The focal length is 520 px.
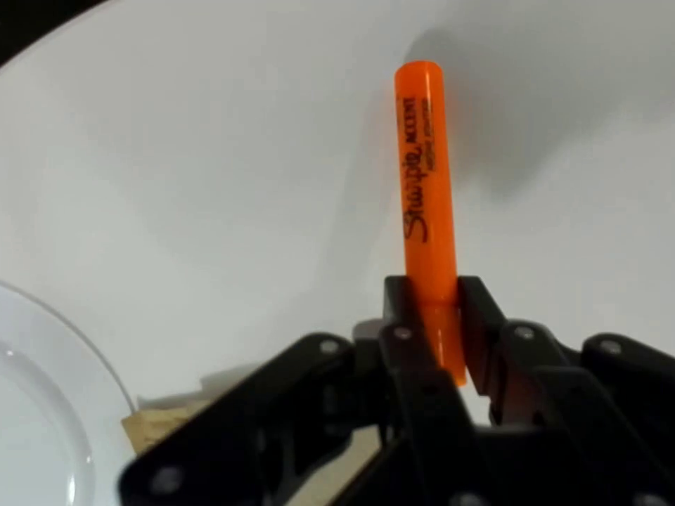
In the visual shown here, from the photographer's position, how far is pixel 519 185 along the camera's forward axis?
0.678 ft

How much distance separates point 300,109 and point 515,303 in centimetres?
11.9

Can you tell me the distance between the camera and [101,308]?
0.225 metres

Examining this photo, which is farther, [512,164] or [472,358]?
[512,164]

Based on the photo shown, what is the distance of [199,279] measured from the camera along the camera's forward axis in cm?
22.0

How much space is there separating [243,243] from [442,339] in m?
0.097

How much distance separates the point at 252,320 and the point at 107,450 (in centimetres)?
9.5

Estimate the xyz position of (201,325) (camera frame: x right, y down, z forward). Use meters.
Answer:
(-0.059, 0.031, 0.224)

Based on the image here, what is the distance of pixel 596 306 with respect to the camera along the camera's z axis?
21.4 cm

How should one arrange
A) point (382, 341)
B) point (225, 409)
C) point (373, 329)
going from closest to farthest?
point (225, 409)
point (382, 341)
point (373, 329)

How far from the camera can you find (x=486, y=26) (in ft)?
0.642

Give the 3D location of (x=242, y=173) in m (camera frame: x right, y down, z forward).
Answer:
(-0.039, -0.033, 0.210)

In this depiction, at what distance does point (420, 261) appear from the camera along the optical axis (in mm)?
165

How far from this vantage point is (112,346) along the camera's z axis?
0.229 m

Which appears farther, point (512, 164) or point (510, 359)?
point (512, 164)

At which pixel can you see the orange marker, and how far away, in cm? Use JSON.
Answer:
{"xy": [425, 176], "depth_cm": 16.9}

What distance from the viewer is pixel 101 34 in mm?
203

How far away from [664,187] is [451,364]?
0.121 metres
